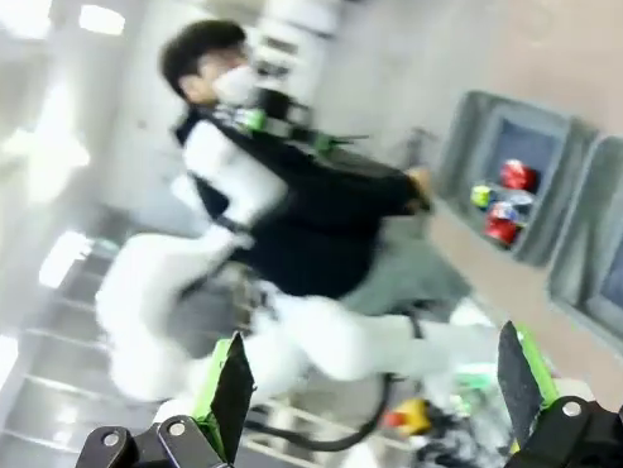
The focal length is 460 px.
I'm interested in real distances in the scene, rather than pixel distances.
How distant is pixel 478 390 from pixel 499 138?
49.0 cm

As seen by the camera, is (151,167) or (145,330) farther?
(151,167)

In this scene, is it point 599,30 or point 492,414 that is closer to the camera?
point 599,30

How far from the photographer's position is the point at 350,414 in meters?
2.406

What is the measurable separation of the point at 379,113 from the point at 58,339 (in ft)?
10.799

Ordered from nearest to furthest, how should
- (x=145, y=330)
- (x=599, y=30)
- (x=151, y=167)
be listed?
(x=599, y=30) → (x=145, y=330) → (x=151, y=167)

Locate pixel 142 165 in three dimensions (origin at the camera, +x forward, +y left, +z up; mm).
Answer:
(5580, 2143, 850)

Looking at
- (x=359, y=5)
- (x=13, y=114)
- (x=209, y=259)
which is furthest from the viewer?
(x=359, y=5)

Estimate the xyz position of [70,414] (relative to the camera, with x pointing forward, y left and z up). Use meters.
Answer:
(2.934, 1.791, -1.321)

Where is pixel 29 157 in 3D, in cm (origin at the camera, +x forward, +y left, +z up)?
(282.8, 198.8, 51.5)

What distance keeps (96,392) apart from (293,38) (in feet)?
15.102

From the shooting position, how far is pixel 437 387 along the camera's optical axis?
0.884 metres

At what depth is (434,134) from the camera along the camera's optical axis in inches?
109.99

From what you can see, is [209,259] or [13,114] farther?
[13,114]

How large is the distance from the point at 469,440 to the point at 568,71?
733mm

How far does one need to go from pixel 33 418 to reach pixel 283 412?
1.947 metres

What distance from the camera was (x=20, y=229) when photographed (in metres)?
2.914

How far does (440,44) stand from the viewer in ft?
9.657

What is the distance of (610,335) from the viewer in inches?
16.72

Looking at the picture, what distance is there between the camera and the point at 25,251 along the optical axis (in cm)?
308.6

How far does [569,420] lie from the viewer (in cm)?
8.7

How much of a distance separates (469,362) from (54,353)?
3515 mm

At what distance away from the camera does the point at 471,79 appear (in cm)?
249.3
